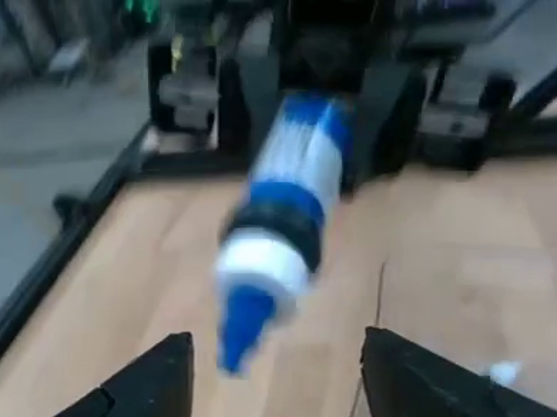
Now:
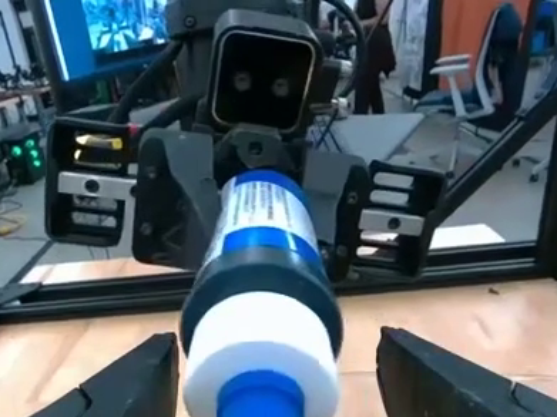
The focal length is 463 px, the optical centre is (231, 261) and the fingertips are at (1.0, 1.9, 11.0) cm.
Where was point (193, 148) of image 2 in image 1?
[261, 69]
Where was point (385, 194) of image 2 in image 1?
[456, 91]
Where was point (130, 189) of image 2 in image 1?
[217, 100]
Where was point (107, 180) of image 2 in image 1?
[198, 94]
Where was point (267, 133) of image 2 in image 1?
[335, 40]
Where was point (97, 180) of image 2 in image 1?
[190, 95]
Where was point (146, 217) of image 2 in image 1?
[226, 125]
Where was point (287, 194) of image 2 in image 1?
[314, 132]
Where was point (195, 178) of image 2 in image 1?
[262, 93]
